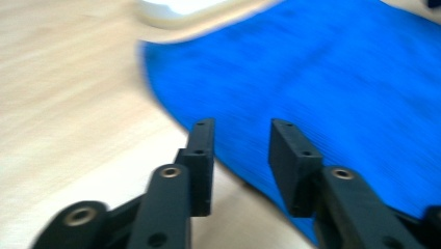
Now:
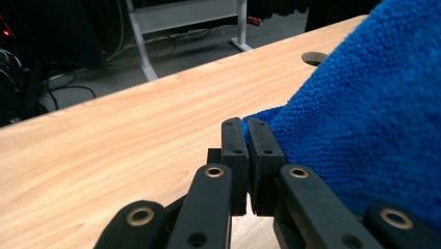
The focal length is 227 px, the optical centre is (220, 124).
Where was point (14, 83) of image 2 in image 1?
out of view
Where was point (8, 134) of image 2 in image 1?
out of view
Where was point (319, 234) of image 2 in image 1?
on the gripper
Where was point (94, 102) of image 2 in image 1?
out of view
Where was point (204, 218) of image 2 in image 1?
on the gripper
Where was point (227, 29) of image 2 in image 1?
out of view
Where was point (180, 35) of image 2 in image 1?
out of view
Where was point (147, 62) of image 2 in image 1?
out of view
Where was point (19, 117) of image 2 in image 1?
out of view
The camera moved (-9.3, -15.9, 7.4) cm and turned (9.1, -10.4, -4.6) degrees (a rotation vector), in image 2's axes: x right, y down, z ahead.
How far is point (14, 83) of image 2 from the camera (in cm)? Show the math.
Same point in image 1: out of view, so can't triangulate
Depth ≈ 114.4 cm
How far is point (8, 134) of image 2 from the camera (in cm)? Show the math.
Same point in image 1: out of view, so can't triangulate
Depth ≈ 26.6 cm
